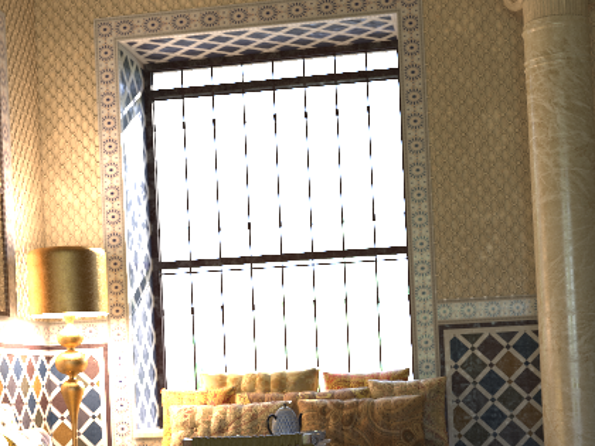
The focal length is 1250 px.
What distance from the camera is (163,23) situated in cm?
1279

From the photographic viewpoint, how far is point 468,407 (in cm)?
1186

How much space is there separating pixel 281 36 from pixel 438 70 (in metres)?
1.72

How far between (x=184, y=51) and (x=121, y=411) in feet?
12.6

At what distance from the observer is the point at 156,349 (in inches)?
527

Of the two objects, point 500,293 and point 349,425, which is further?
point 500,293

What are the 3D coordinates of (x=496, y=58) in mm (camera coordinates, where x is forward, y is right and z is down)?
(12221, 1885, -1541)

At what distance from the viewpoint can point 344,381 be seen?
39.0ft

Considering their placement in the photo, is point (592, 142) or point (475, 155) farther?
point (475, 155)

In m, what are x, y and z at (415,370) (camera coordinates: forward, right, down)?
(11.97, 1.13, 1.41)

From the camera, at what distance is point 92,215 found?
41.6 feet

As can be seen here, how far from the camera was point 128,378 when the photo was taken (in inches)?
488

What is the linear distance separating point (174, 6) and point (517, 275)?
4320mm

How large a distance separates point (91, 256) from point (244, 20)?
9.45 ft

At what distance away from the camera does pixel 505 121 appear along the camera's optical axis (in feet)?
39.8

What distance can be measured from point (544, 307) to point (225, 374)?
3133 mm

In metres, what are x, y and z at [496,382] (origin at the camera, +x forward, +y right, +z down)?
(11.85, 1.89, 1.52)

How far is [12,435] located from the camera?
9601 mm

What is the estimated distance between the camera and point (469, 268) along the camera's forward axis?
473 inches

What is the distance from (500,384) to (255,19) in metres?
4.30
